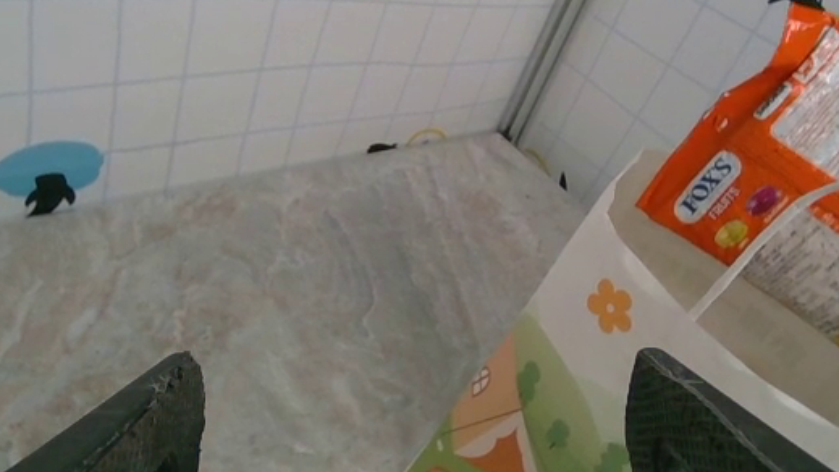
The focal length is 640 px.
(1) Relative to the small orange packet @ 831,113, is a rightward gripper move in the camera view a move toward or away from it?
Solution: toward
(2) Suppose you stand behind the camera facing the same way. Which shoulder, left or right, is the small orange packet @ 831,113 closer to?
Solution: right
